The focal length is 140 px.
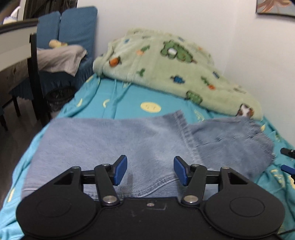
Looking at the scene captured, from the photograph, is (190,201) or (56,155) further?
(56,155)

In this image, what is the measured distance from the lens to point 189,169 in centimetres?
10.4

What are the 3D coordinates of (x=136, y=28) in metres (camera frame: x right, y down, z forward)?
(-0.108, -0.731, 0.837)

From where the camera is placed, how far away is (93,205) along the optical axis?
5.2cm

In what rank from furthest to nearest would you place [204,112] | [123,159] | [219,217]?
1. [204,112]
2. [123,159]
3. [219,217]

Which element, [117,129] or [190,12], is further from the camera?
[190,12]

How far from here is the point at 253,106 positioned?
52.0cm

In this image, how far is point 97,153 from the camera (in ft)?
0.66

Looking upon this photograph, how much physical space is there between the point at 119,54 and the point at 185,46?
1.184ft

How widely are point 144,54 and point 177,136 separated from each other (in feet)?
1.55

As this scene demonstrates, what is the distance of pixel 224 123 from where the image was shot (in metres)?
0.34

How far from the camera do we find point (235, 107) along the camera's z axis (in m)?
0.51

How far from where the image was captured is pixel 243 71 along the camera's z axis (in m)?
0.86

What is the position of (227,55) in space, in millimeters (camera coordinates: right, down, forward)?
(720, -675, 1022)

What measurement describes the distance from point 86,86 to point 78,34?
708 millimetres

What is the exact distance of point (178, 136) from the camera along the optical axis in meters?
0.27

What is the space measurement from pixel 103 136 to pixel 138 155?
7.6 cm
